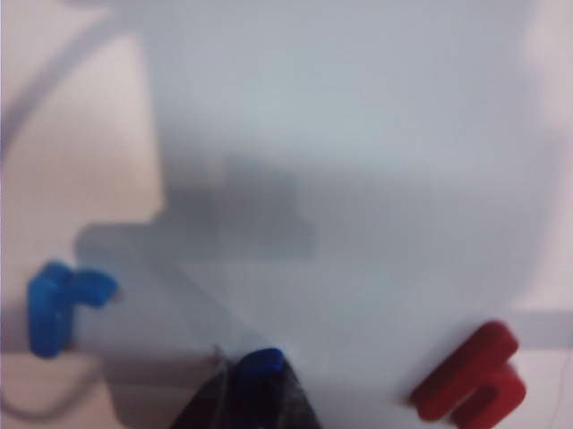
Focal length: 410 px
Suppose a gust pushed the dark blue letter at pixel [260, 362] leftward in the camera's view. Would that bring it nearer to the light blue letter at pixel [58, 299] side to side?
yes
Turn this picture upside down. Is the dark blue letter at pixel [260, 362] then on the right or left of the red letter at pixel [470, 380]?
right
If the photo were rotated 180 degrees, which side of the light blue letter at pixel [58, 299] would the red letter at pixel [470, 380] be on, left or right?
left
